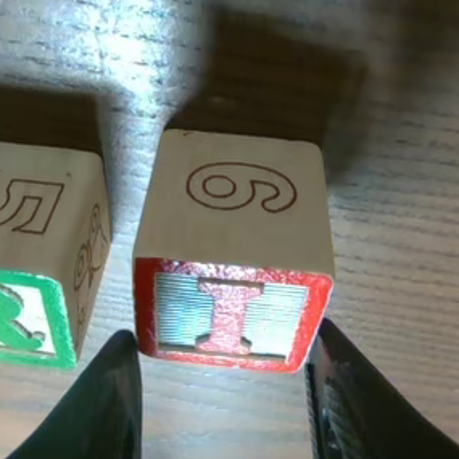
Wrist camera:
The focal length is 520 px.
A grasp on the cube at (234, 271) requires a jaw opening of about 2.9 centimetres.
The estimated depth of the cube at (234, 271) from the camera is 7.6 centimetres.
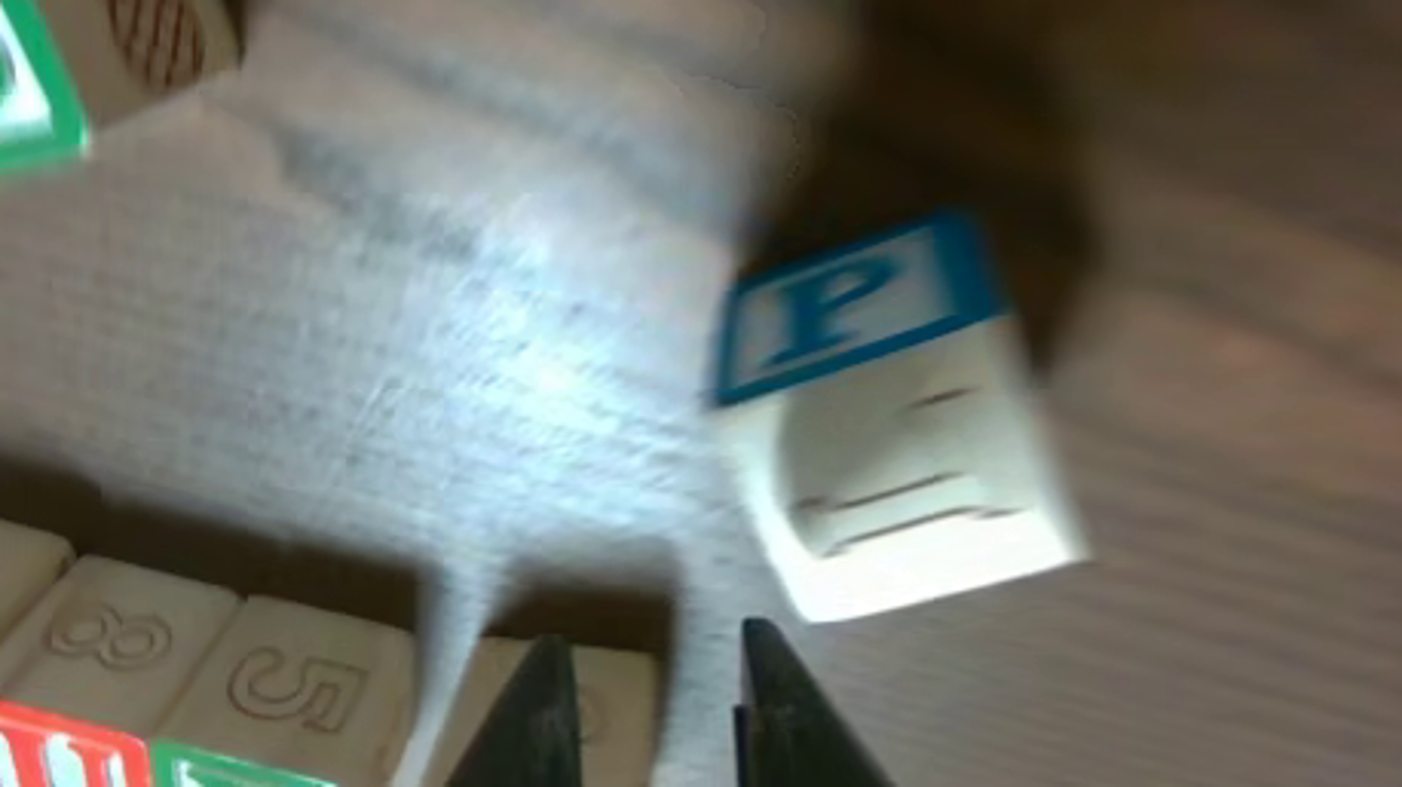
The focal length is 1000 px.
The estimated depth of the cube at (873, 402) from the camera is 9.6 centimetres.
